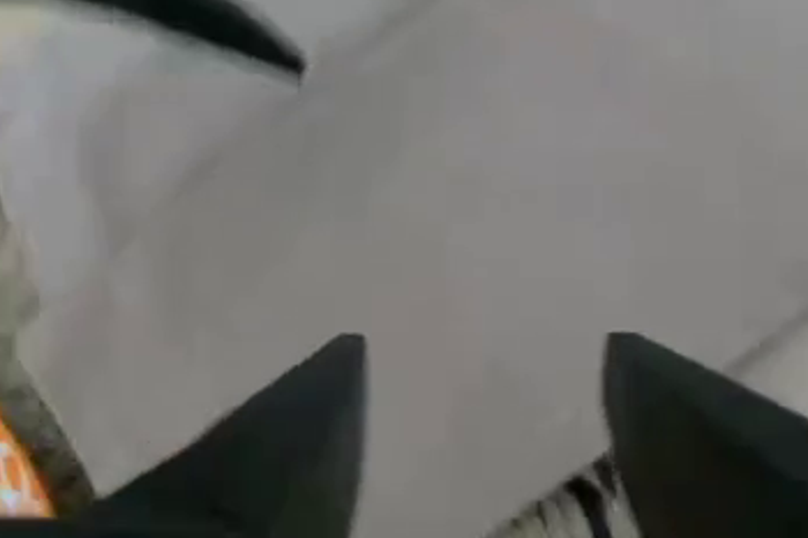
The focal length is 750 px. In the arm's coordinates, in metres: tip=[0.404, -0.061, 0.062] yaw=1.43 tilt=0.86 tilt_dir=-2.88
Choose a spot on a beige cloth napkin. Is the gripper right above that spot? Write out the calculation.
Beige cloth napkin: at (677, 61)
Going straight down, the gripper lands at: (585, 432)
Error right in the picture ≈ 0.032 m
Error up in the picture ≈ 0.090 m
Picture right, in the arm's axes = (cos(yaw), sin(yaw)) = (cos(1.43), sin(1.43)) = (0.140, 0.990)
Picture up, in the arm's axes = (-sin(yaw), cos(yaw)) = (-0.990, 0.140)
Move = error right · picture right + error up · picture up = 0.032 · (0.140, 0.990) + 0.090 · (-0.990, 0.140) = (-0.085, 0.044) m
Target = tip + move = (0.404, -0.061) + (-0.085, 0.044) = (0.319, -0.017) m
Distance to move = √((-0.085)² + 0.044²) = 0.096 m
Lined up (within 0.02 m)? 0.096 ≥ 0.02, so no
